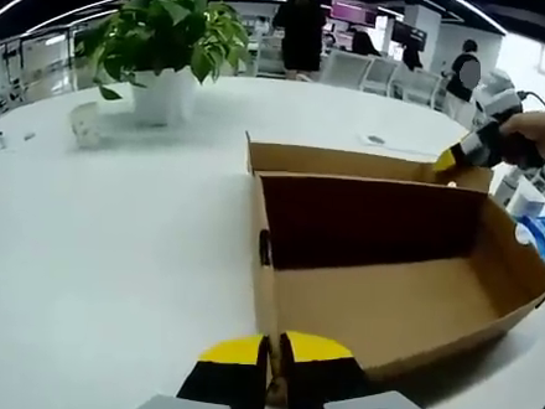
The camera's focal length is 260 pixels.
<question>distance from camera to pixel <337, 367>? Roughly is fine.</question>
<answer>76 millimetres</answer>
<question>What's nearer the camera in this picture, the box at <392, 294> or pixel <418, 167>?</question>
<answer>The box at <392, 294></answer>
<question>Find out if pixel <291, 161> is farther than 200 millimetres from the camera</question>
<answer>Yep</answer>
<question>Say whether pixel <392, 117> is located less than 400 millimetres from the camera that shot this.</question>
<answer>Nope</answer>
